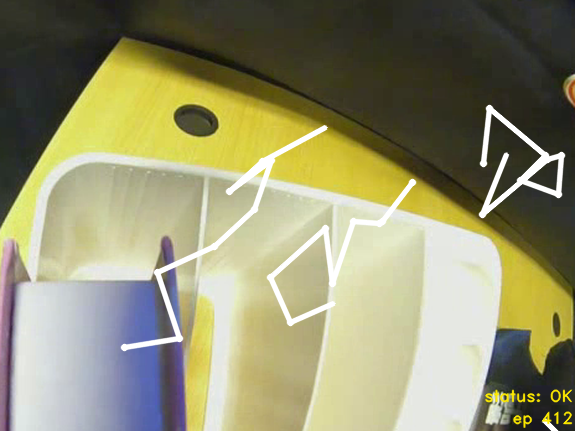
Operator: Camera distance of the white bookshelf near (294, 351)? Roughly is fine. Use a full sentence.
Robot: The white bookshelf near (294, 351) appears at a camera distance of 25 cm.
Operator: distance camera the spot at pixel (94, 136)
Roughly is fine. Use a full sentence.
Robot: The camera is separated from the spot at pixel (94, 136) by 37 cm.
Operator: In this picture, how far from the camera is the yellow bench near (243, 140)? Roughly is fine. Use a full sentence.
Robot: From the viewpoint of this photo, the yellow bench near (243, 140) is 46 cm away.
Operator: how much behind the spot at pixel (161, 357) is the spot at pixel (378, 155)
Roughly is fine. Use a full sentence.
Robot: The spot at pixel (378, 155) sits deeper in the scene than the spot at pixel (161, 357), by 47 cm.
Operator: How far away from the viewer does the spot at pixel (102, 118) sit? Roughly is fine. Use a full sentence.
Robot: From the lens, the spot at pixel (102, 118) is about 38 cm away.
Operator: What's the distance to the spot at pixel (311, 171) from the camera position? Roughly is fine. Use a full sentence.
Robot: The z-distance from the camera to the spot at pixel (311, 171) is 49 cm.
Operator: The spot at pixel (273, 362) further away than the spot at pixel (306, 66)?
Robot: no
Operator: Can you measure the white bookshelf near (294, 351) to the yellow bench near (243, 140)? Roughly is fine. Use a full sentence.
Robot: The white bookshelf near (294, 351) and the yellow bench near (243, 140) sit about 29 cm from each other.
